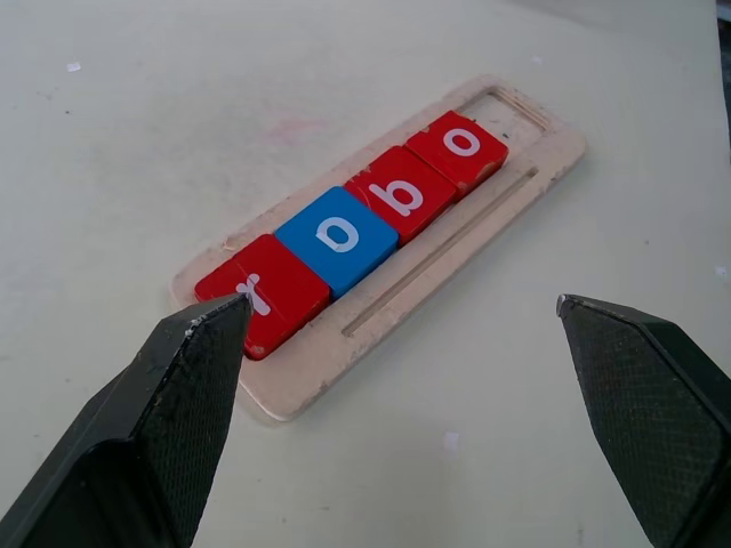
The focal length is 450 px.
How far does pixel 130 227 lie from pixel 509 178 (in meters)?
0.15

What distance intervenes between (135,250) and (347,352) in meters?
0.08

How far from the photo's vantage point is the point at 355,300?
147 mm

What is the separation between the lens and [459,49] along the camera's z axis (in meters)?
0.22

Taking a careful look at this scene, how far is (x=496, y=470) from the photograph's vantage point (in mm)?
130

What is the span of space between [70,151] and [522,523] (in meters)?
0.20

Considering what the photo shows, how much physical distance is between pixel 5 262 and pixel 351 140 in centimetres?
13.0

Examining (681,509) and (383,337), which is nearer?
(681,509)

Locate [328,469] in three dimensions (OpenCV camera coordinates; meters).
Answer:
(-0.010, 0.055, 0.125)

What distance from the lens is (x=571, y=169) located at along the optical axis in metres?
0.19

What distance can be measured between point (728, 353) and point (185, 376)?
0.18 m

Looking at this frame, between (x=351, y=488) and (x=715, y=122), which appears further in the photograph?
(x=715, y=122)

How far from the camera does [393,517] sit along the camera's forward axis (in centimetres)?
12.1

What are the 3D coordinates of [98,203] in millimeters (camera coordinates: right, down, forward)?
(-96, -26, 160)

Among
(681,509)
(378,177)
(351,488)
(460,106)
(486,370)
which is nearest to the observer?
(681,509)

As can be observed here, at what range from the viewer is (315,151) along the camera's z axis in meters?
0.18

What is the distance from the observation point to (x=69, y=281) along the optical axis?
0.473 feet

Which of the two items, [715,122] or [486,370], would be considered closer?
[486,370]

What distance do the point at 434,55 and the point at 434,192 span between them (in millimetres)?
93

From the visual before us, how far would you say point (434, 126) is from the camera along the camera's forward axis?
186mm

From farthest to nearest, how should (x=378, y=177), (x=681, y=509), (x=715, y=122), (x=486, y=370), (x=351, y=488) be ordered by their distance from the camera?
(x=715, y=122), (x=378, y=177), (x=486, y=370), (x=351, y=488), (x=681, y=509)

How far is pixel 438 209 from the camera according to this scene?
6.52 inches

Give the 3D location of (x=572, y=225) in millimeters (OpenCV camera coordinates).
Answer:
(83, -20, 180)
